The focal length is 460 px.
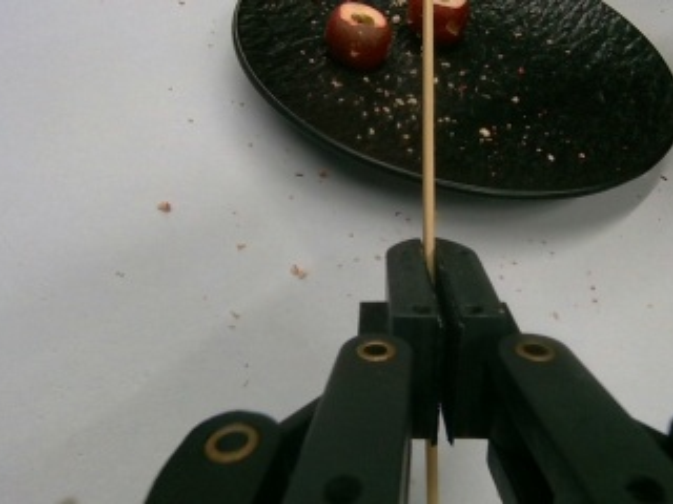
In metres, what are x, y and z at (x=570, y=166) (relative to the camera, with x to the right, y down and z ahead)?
(0.090, -0.033, 0.168)

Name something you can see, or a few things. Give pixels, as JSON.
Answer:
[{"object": "skewer", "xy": [427, 148]}]

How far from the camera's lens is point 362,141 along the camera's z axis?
6.50 inches

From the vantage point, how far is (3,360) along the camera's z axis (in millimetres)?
133

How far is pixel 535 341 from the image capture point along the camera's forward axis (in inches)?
2.74

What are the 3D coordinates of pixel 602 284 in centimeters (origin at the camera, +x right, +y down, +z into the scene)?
(9.7, 1.2, 15.8)

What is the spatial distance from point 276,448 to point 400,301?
3.4 centimetres

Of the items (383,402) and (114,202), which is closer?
(383,402)

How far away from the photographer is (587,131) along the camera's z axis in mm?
189

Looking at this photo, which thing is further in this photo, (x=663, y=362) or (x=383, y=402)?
(x=663, y=362)

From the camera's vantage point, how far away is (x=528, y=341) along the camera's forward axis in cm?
7.0

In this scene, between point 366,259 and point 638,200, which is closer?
point 366,259

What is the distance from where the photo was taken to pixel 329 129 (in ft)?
0.543

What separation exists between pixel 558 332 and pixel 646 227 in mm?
72

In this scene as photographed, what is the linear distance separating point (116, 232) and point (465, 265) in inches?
4.81

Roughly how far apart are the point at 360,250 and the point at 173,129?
95 mm

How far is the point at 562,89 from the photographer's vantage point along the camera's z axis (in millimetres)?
212

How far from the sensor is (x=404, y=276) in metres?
0.090
